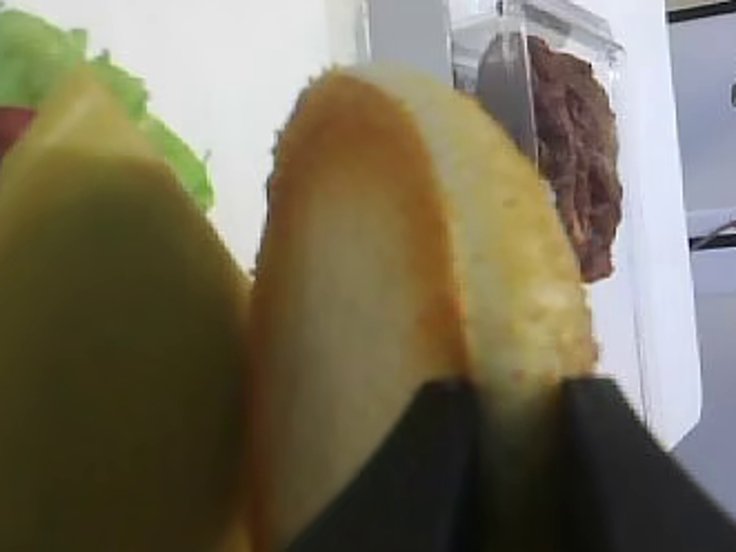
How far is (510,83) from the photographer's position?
0.329 meters

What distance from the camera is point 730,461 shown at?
5.345 feet

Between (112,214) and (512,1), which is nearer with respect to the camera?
(112,214)

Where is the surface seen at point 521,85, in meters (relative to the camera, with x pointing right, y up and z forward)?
(0.046, 0.058, 0.326)

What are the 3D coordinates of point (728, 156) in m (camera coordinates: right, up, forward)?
(0.483, 0.160, 1.420)

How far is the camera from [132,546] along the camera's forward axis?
0.507 feet

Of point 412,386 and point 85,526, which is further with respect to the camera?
point 85,526

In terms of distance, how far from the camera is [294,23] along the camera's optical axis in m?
0.298

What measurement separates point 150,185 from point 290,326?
0.095 ft

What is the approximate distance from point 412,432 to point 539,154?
23.5 centimetres

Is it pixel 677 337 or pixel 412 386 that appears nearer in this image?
pixel 412 386

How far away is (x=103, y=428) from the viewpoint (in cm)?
15.2

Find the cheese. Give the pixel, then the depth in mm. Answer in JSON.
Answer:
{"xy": [38, 410], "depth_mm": 143}

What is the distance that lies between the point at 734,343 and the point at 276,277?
156.9cm

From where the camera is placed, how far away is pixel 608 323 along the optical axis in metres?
0.417

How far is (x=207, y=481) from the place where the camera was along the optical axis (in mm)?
170

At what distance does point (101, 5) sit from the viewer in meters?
0.233
